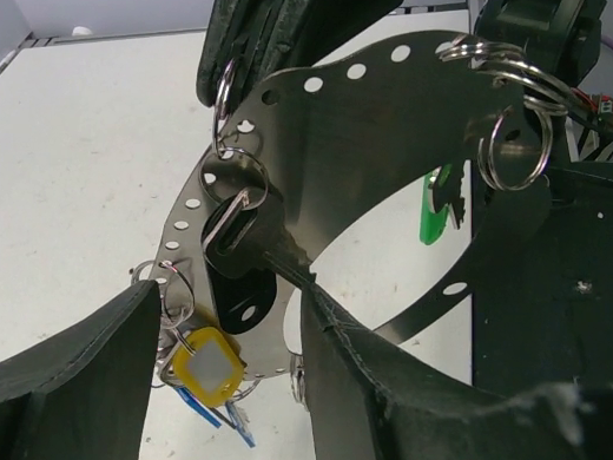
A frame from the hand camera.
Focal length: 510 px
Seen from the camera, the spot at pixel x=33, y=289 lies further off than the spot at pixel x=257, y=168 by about 36 cm.
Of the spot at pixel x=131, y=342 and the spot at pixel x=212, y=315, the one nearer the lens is the spot at pixel x=131, y=342.
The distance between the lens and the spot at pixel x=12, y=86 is 74 cm.
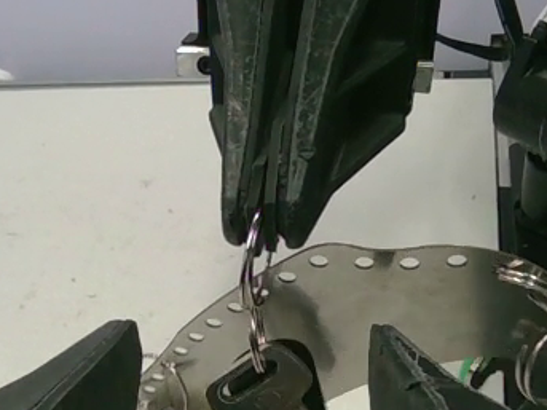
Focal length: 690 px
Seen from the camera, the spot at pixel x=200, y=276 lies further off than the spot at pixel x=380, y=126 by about 36 cm.
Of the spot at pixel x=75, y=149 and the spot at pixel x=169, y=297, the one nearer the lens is the spot at pixel x=169, y=297.
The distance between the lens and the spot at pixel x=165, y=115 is 76 cm.
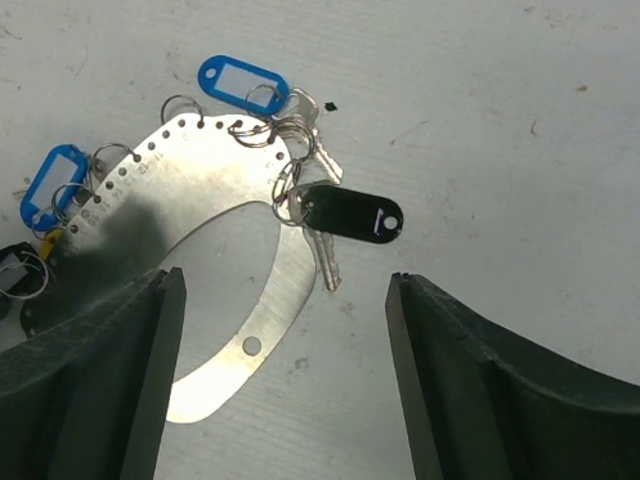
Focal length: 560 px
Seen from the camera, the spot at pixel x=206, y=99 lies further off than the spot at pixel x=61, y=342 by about 19 cm.
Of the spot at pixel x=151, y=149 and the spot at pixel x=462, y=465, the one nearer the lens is the spot at pixel x=462, y=465.
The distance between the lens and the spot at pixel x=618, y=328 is 26 cm.
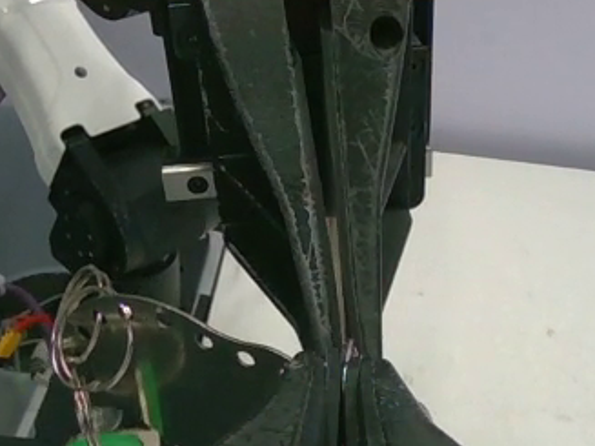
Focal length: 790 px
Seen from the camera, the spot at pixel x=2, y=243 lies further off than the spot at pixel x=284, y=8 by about 42 cm.
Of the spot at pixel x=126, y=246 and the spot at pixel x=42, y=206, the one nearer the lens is the spot at pixel x=126, y=246.
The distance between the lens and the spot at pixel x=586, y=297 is 59 cm.
